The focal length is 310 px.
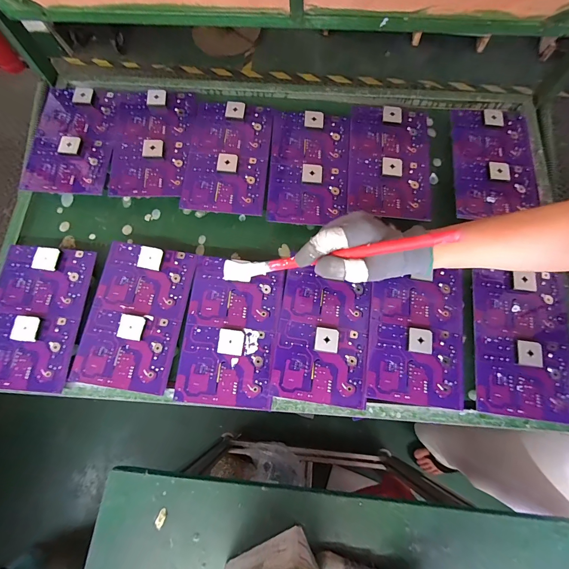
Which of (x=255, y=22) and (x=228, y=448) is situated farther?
(x=228, y=448)

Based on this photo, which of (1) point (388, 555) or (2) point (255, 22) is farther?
(2) point (255, 22)

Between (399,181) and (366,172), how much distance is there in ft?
0.17

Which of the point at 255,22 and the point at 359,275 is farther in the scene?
the point at 255,22

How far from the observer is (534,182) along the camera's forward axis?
1.594ft

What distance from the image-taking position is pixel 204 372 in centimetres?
41.2

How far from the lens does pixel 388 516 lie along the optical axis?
0.42 m

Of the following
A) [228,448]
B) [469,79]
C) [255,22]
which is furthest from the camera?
[469,79]

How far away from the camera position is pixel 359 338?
1.391ft

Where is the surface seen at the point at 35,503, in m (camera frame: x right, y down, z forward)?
(-0.881, 0.771, 1.099)

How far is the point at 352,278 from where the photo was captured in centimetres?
34.9

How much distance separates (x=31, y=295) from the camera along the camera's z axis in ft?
1.45

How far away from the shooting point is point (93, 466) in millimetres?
1158

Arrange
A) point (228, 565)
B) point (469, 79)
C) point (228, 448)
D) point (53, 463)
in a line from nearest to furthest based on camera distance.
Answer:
point (228, 565)
point (228, 448)
point (53, 463)
point (469, 79)

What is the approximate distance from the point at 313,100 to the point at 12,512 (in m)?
1.58

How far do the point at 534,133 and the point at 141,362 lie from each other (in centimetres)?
71.3

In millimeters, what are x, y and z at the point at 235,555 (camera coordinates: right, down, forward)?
(-65, 355, 409)

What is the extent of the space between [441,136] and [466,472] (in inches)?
28.17

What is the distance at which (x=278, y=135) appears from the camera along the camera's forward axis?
1.642ft

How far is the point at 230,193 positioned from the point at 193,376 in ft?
0.90

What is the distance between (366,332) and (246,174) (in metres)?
0.30

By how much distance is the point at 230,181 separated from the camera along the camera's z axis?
1.594 feet

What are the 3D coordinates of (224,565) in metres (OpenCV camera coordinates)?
(-0.079, 0.368, 0.408)
